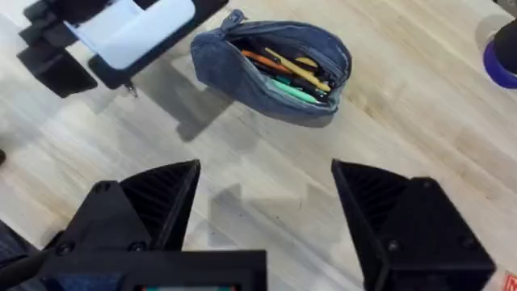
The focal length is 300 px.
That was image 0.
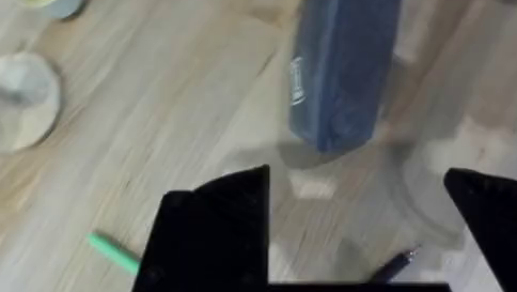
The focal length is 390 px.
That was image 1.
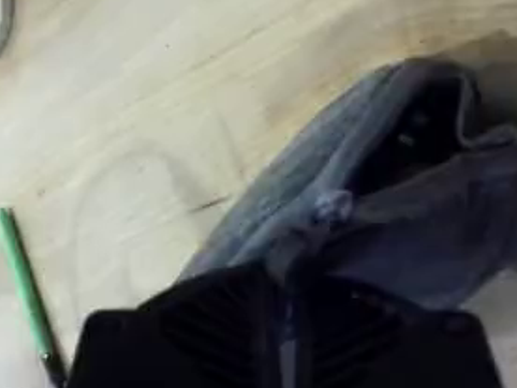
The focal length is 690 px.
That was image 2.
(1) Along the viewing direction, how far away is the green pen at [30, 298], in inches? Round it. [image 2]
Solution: 20
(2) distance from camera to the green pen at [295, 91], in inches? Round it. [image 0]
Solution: 17
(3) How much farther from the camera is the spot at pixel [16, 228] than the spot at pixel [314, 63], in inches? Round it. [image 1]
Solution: 4
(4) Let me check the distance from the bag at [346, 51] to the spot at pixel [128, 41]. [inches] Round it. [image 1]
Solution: 9
